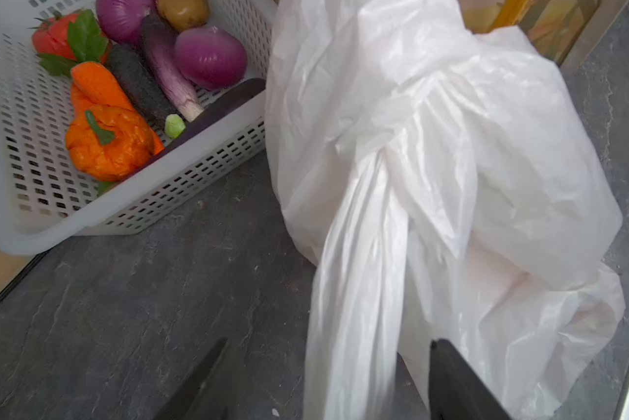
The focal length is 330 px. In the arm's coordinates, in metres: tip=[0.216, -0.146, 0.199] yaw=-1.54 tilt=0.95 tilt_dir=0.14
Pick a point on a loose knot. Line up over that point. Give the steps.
Loose knot: at (389, 152)
Going straight down, the gripper lands at: (329, 362)
Error right in the image ≈ 0.022 m
Error up in the image ≈ 0.053 m
Image right, in the arm's axes = (cos(yaw), sin(yaw)) = (cos(-1.54), sin(-1.54)) = (0.031, -1.000)
Image up, in the arm's axes = (-sin(yaw), cos(yaw)) = (1.000, 0.031)
Move = error right × image right + error up × image up = 0.022 × (0.031, -1.000) + 0.053 × (1.000, 0.031) = (0.054, -0.020) m
New position = tip + move = (0.216, -0.146) + (0.054, -0.020) = (0.270, -0.166) m
Distance to move = √(0.054² + (-0.020)²) = 0.058 m
Lined up before moving (within 0.02 m)? 0.058 ≥ 0.02, so no
